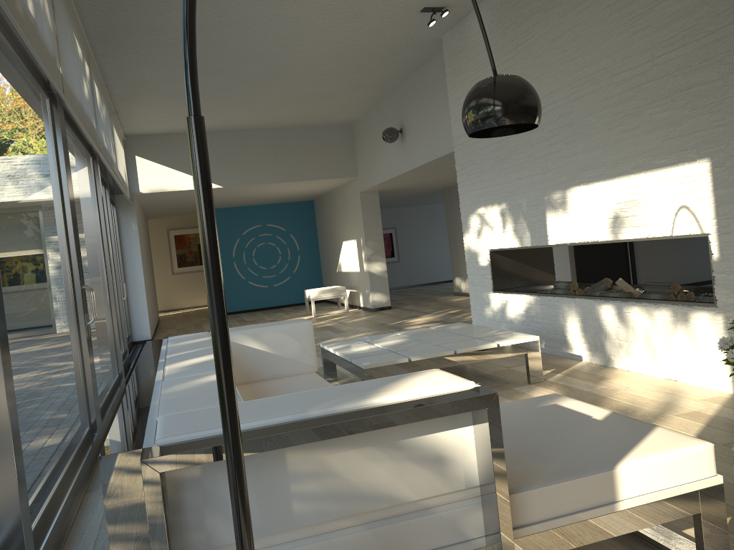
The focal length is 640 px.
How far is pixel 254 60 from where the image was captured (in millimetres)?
6477

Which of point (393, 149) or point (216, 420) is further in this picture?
point (393, 149)

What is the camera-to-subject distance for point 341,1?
17.1ft

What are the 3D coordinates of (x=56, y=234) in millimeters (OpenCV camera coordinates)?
(-1656, -173, 3395)

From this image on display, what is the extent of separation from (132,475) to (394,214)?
555 inches

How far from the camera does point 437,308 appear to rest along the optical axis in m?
9.76

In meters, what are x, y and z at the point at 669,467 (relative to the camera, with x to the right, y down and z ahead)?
(0.80, 0.53, 1.69)

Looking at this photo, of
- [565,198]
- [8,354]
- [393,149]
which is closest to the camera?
[8,354]

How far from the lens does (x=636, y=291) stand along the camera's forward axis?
4.61 meters

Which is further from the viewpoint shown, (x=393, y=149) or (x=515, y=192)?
(x=393, y=149)

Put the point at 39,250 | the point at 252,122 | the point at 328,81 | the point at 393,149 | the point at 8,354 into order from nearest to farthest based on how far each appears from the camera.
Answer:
the point at 8,354
the point at 39,250
the point at 328,81
the point at 393,149
the point at 252,122

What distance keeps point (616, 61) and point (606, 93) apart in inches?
8.4

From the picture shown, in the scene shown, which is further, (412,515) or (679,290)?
(679,290)

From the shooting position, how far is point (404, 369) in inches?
155

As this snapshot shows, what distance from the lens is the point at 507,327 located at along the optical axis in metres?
5.76

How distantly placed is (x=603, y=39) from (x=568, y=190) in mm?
1071

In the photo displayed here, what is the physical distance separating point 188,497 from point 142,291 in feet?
27.9

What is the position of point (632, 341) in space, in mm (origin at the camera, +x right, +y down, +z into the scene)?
(1747, 490, 4182)

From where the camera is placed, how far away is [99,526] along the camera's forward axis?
2.58m

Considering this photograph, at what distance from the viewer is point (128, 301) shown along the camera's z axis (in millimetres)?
9256

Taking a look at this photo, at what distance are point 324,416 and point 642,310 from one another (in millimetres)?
3249

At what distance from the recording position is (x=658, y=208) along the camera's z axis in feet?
12.6

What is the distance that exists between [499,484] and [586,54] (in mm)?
3648
